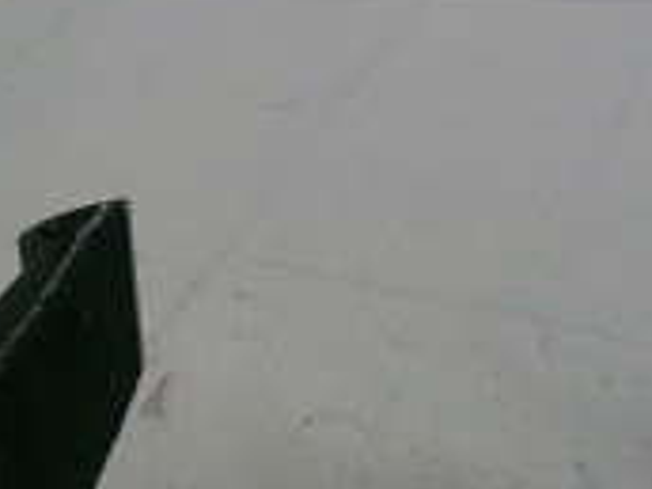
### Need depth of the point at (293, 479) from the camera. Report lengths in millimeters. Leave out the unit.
142

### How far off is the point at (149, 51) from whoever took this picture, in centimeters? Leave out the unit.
27.2

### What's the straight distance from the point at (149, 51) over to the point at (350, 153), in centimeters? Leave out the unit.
10.1

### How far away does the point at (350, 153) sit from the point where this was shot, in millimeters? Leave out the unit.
207

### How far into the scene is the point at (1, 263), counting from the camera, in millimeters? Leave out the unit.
203

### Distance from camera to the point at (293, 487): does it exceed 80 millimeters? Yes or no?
yes

